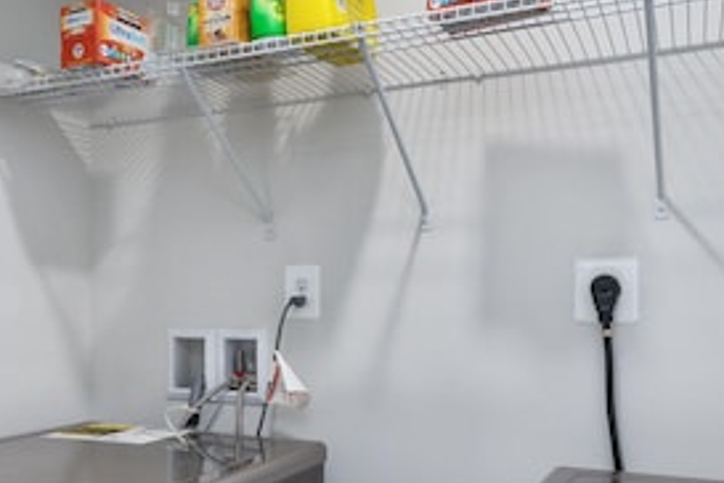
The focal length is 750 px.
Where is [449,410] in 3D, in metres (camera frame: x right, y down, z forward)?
(0.18, 0.37, 1.63)

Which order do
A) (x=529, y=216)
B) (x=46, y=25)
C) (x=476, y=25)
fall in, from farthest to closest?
(x=46, y=25) → (x=529, y=216) → (x=476, y=25)

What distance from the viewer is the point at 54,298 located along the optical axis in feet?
6.38

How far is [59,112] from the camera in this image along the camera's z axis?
201cm

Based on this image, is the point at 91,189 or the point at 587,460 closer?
the point at 587,460

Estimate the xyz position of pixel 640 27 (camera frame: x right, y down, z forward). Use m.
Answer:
(0.51, -0.39, 1.54)

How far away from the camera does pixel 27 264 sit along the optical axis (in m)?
1.87

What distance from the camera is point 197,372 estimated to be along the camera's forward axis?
1.89 metres

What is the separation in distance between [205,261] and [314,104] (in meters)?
0.48

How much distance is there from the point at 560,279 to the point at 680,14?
20.7 inches

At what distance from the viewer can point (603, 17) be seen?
1477mm

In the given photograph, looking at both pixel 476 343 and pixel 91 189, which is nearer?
pixel 476 343

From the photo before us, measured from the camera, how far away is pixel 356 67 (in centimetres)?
166

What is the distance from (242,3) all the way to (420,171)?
0.52 metres

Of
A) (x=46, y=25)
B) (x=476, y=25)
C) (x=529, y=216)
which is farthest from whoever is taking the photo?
(x=46, y=25)

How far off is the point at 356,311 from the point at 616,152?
0.63 metres

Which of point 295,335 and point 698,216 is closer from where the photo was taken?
point 698,216

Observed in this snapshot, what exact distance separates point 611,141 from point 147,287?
1.19 meters

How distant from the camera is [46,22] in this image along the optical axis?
202cm

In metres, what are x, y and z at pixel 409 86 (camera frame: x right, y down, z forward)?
(0.09, -0.34, 1.74)

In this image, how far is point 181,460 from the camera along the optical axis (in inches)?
56.9

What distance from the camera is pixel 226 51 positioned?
4.86ft

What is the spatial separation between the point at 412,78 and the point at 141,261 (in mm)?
864
